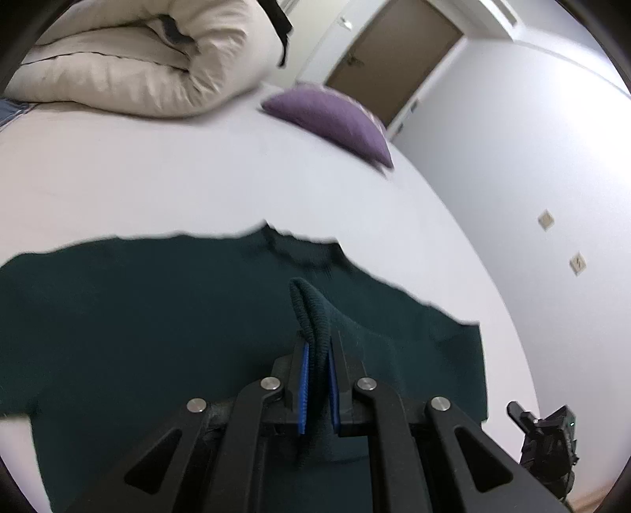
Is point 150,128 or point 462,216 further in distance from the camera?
point 462,216

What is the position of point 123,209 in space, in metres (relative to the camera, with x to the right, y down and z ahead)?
(-0.211, -0.069, 0.196)

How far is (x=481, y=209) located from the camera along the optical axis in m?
1.306

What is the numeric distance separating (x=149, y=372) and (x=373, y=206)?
1.549 feet

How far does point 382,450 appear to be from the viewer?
0.048 metres

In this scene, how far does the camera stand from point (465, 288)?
477mm

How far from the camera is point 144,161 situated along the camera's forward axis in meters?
0.249

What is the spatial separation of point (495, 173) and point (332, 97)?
52.68 inches

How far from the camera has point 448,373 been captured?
0.275 metres

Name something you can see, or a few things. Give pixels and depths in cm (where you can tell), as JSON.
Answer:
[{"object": "white bed", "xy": [197, 178], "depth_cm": 28.2}, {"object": "purple pillow", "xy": [331, 118], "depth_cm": 57.4}, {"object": "cream duvet", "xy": [138, 59]}, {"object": "brown door", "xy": [391, 59]}, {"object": "dark green sweater", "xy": [158, 316], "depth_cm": 15.8}]

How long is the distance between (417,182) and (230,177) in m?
0.781

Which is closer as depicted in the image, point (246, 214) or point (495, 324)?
point (246, 214)

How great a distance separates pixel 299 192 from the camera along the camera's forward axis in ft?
1.238

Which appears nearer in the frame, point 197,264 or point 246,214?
point 197,264

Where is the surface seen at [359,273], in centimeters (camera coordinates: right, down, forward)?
(5.7, 0.1, 31.0)

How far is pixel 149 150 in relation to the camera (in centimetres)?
26.6

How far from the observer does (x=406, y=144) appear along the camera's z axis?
82.29 inches

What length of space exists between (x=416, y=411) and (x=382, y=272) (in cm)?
29.6
